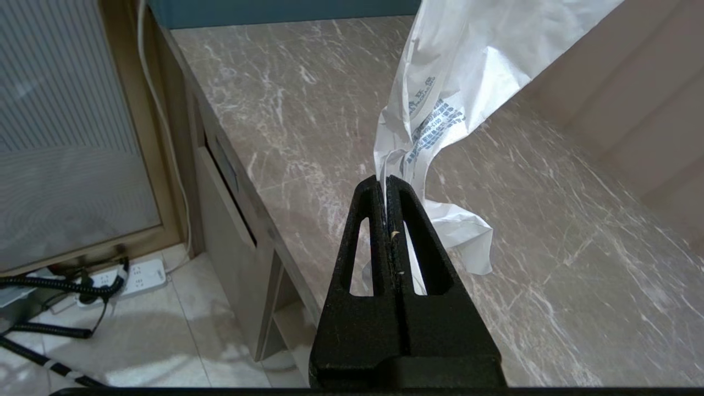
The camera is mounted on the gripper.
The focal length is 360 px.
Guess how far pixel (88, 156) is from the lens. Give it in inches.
About 31.2 inches.

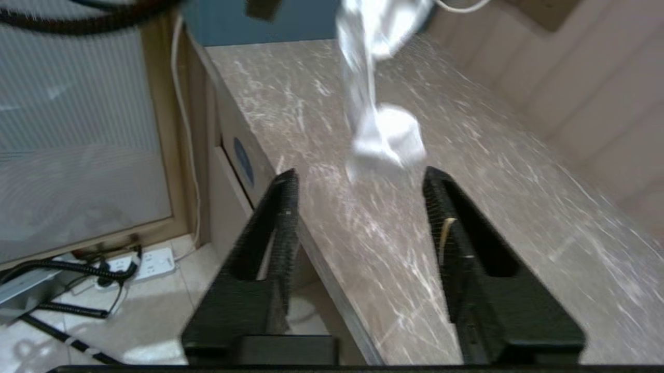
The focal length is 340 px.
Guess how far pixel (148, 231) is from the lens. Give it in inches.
About 43.9 inches.

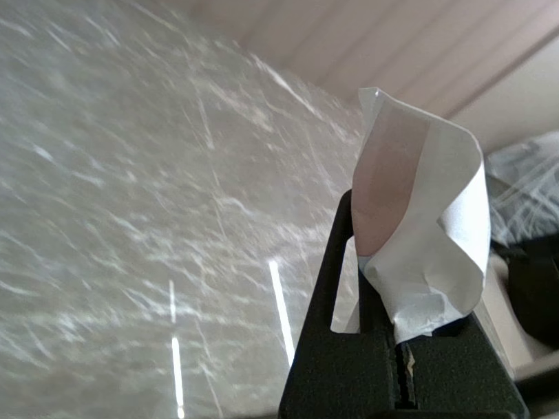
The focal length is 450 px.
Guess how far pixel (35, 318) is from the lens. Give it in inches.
About 12.0 inches.

